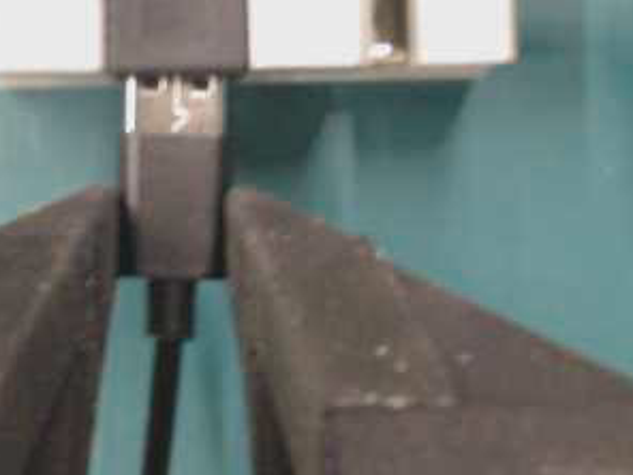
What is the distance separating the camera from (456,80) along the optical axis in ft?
0.455

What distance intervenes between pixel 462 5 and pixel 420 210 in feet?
0.076

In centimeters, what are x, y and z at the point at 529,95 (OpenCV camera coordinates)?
(2.1, -1.4, 13.9)

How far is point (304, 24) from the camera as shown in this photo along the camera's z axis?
11.8cm

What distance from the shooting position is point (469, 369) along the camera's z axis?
88 millimetres

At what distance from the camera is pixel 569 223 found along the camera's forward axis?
140mm

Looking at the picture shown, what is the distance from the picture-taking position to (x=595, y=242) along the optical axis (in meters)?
0.140

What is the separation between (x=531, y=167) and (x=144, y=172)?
39 mm

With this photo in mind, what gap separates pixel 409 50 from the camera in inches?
4.99

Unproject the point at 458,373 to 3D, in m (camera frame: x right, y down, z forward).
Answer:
(0.009, 0.008, 0.087)

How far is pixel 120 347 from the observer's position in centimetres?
13.6

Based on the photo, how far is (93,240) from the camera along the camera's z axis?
12.1 centimetres

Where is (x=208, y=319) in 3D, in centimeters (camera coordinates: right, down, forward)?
(-1.1, 0.8, 13.7)

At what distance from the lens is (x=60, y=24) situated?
115 mm

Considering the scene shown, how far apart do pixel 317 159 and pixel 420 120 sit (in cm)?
1.1

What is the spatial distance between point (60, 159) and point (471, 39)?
0.041 metres

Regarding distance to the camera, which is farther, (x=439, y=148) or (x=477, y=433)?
(x=439, y=148)

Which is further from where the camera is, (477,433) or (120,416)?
(120,416)

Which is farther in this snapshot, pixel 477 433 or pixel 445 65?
pixel 445 65

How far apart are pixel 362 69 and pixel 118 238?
0.109ft
